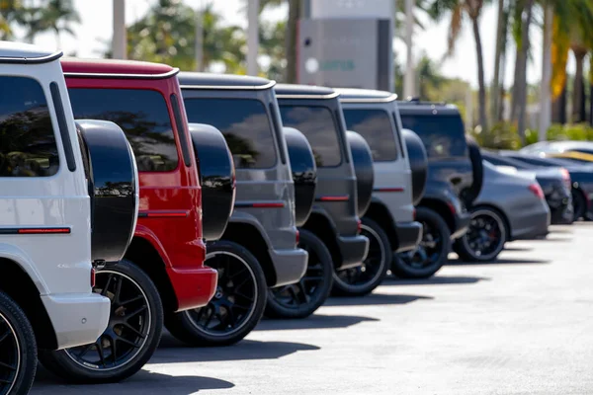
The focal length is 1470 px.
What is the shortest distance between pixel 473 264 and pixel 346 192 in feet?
22.7

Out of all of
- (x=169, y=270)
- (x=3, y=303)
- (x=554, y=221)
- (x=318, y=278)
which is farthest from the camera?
(x=554, y=221)

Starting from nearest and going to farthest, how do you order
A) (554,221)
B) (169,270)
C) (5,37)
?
(169,270) → (554,221) → (5,37)

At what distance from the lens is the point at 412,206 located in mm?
15836

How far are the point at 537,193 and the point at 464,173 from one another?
2803mm

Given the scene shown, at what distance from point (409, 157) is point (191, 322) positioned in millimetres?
5840

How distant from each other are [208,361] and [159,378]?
85cm

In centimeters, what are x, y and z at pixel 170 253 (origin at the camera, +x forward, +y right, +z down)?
(966, -83, 37)

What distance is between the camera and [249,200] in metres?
11.6

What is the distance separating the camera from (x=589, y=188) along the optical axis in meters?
30.5

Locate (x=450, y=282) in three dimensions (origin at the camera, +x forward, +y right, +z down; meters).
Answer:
(17.05, 1.78, 0.99)

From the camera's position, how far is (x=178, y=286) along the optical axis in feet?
31.5

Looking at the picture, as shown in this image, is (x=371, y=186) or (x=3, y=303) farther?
(x=371, y=186)

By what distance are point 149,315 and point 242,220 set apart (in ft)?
8.17

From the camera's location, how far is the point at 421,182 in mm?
16094

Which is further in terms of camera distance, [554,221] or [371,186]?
[554,221]

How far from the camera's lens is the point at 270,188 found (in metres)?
11.7

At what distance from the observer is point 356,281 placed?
602 inches

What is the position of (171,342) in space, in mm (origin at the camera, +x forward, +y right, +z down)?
(11219, -953, 1104)

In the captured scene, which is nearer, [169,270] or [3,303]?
[3,303]

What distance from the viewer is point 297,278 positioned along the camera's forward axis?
11.8 meters

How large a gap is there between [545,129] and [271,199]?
128ft

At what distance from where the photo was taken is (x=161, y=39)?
260ft
